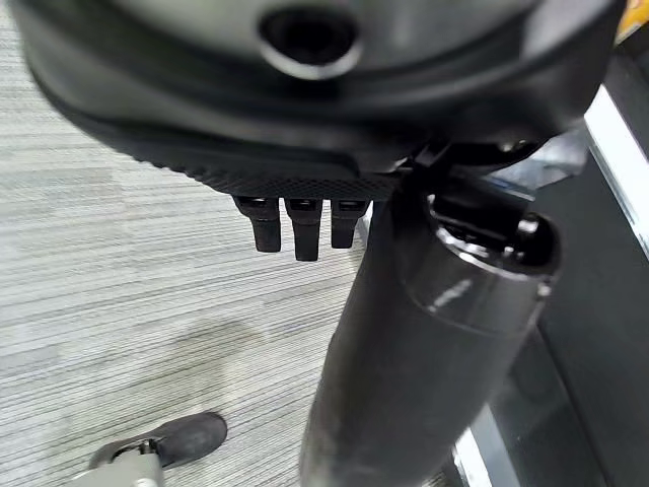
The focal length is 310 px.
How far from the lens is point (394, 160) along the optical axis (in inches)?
2.73

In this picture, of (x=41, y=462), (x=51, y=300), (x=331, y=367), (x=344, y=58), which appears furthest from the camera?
(x=51, y=300)

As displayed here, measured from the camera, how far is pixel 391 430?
0.325ft

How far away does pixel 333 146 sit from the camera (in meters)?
0.063

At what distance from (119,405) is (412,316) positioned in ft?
2.037

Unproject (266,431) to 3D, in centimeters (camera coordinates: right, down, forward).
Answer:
(-14.2, 33.9, 59.5)

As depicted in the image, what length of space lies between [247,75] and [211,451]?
0.628 m

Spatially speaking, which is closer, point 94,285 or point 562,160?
point 562,160

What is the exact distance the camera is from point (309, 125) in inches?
2.30

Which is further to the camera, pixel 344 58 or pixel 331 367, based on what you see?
pixel 331 367

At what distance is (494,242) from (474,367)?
0.033 meters

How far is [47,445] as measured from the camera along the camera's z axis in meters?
0.460

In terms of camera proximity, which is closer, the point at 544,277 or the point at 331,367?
the point at 544,277

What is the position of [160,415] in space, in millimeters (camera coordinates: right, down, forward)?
(-309, 276, 533)

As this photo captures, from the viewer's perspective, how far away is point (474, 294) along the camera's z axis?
74 millimetres

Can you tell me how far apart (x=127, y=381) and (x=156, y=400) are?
57 millimetres

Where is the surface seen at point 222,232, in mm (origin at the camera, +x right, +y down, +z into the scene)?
(-257, -47, 676)

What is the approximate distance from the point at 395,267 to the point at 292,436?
0.645 metres

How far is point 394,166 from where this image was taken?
7.4 centimetres

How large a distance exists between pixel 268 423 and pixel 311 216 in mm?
589

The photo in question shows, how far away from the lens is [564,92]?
5.1 centimetres

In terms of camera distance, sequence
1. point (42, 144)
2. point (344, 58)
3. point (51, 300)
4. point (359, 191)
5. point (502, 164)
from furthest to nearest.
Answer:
point (42, 144)
point (51, 300)
point (359, 191)
point (502, 164)
point (344, 58)

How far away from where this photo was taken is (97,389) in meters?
0.506
